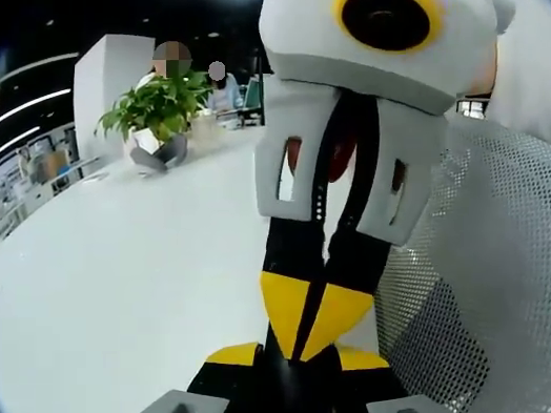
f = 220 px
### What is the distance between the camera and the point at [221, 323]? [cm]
Roughly 13.8 centimeters from the viewpoint.

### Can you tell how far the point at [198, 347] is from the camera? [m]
Its depth is about 0.119 meters.

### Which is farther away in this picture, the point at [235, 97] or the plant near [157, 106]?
The point at [235, 97] is further away.

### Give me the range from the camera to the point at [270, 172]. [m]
The depth is 0.092 meters.

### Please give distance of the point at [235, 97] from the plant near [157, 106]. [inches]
roughly 60.7 inches

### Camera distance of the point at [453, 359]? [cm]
About 7.7 centimeters from the camera.

